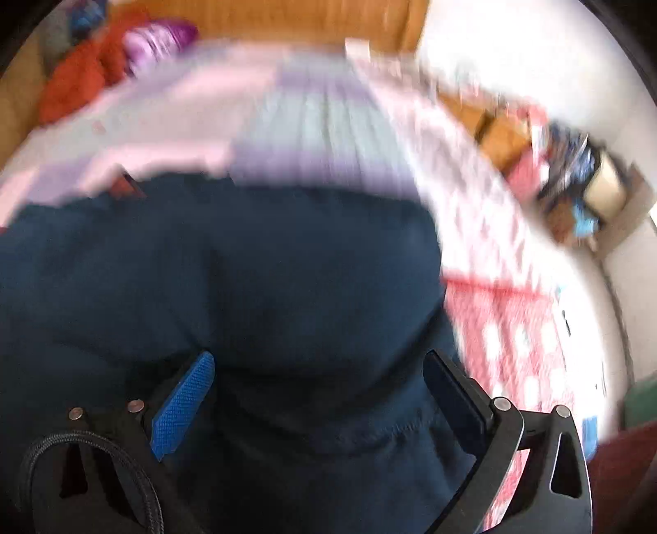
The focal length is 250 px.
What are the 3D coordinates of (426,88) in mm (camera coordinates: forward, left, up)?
(901, -504, 917)

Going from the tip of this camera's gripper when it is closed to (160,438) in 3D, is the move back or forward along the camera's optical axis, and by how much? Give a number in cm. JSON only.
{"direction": "back", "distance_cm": 7.7}

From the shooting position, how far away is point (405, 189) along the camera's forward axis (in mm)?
377

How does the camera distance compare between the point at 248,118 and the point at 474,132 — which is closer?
the point at 248,118

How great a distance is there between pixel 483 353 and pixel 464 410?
23.4 centimetres

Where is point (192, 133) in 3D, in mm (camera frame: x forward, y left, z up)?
(382, 251, 275)

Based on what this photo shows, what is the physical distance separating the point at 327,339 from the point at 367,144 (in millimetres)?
417

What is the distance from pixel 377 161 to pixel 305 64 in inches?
30.58

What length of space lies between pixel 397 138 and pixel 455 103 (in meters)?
1.03

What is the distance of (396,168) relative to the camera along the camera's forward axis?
408 mm

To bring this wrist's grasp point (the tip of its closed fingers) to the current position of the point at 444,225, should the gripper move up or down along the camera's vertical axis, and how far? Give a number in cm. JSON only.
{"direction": "up", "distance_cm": 11.6}

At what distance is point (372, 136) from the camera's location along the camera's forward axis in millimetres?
460

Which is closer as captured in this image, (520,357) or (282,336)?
(282,336)

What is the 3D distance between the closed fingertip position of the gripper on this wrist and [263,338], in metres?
0.04

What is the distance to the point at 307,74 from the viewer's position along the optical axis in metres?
0.67

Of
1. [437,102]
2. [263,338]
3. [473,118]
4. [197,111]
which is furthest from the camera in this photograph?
[473,118]

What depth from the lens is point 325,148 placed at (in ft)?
1.30

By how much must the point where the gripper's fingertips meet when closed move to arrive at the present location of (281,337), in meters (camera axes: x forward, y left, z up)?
(0.016, 0.026, 0.000)

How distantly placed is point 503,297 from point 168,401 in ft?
1.32

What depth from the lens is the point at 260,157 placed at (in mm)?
354

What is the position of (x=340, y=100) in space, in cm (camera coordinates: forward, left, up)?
(55.1, -4.6, 46.4)

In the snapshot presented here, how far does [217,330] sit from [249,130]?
40.4cm

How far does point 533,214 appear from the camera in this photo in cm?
148.8

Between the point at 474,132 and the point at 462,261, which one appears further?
the point at 474,132

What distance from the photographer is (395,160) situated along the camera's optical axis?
423mm

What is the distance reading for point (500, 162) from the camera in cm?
137.0

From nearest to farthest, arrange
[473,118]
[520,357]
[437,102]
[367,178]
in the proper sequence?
1. [520,357]
2. [367,178]
3. [437,102]
4. [473,118]
